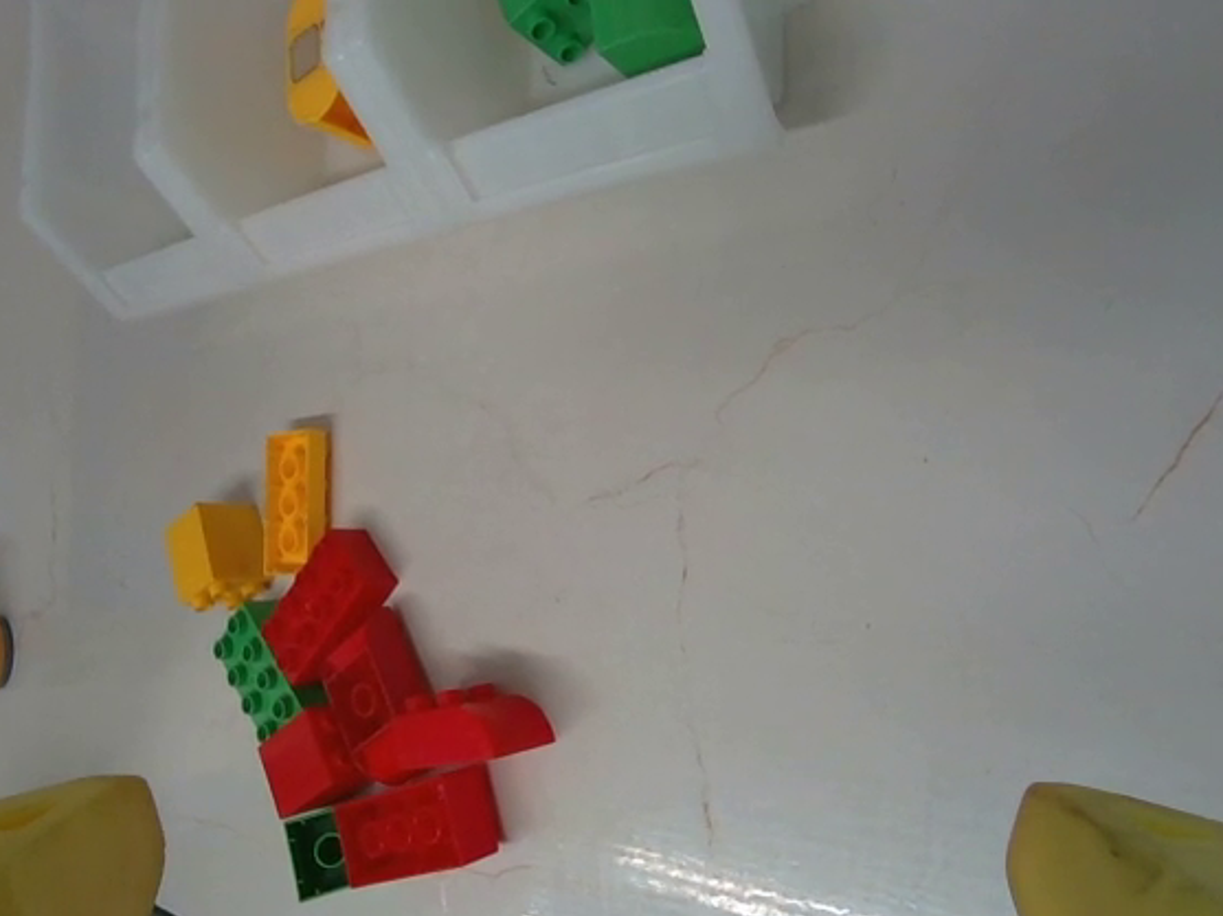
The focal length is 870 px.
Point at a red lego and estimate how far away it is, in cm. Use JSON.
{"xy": [345, 578], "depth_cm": 33.8}
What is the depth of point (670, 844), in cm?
27.1
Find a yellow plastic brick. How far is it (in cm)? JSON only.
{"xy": [297, 458], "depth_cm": 37.8}
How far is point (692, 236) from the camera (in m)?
0.276
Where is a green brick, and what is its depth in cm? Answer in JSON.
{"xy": [317, 849], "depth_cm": 33.9}
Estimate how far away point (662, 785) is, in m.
0.274
